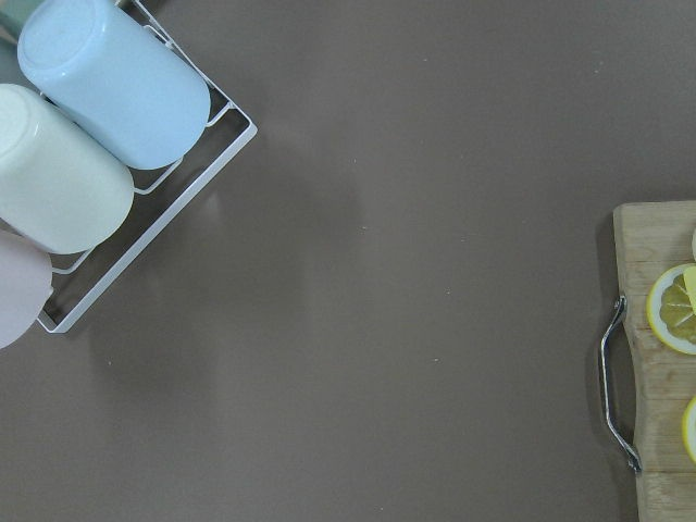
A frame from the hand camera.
[request] I'd like the distance from the camera to the surface at (x=616, y=228). I need it in centimetres. Just the number.
[reply] 34.6
[request] Say the depth of the surface at (x=224, y=146). I need it in centimetres. Just the number.
[reply] 40.1
[request] Give me the depth of the surface at (x=410, y=455). I need it in centimetres. Just the number.
[reply] 35.3
